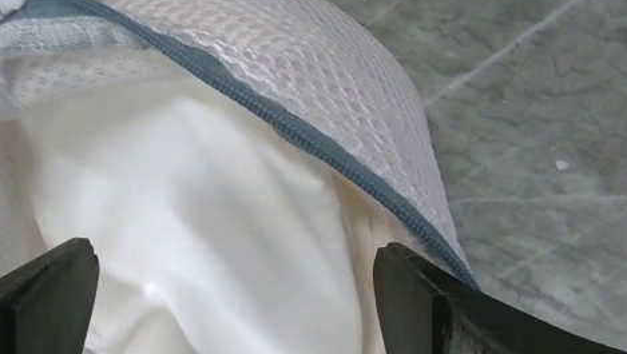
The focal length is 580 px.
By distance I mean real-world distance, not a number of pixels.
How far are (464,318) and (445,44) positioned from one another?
0.16 metres

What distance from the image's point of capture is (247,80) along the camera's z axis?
133mm

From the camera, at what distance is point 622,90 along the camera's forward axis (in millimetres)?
225

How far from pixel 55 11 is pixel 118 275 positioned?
0.325ft

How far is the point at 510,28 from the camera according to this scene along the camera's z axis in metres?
0.23

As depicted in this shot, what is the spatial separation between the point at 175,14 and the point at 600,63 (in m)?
0.16

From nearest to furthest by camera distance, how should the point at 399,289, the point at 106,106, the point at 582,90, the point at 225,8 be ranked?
the point at 399,289, the point at 225,8, the point at 106,106, the point at 582,90

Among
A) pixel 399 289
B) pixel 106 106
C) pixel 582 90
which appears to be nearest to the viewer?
pixel 399 289

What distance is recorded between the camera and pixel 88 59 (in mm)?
140

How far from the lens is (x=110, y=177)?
0.18 metres

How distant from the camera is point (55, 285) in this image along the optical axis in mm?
115

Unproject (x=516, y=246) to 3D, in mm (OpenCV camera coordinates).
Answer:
(81, 28, 241)

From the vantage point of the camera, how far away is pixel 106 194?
0.612 ft

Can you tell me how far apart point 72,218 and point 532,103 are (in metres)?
0.18

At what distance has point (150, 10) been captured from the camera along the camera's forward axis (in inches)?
5.45

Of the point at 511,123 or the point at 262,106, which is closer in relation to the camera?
the point at 262,106

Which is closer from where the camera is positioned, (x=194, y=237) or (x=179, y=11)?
(x=179, y=11)

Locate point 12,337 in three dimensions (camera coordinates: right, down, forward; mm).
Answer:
(-51, 27, 94)

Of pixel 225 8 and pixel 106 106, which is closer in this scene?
pixel 225 8

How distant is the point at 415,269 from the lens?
0.385 feet

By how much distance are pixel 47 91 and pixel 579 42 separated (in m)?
0.19

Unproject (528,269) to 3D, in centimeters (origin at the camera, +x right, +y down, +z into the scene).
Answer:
(8.6, 3.7, 24.1)
